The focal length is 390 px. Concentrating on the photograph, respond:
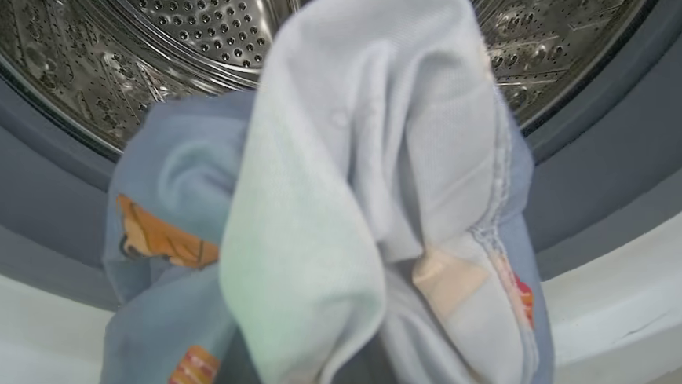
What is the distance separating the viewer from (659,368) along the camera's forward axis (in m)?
0.203

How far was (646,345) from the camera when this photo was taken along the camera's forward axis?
0.203 metres

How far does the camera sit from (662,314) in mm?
191

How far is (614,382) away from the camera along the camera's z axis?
0.209m

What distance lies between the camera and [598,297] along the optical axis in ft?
0.583
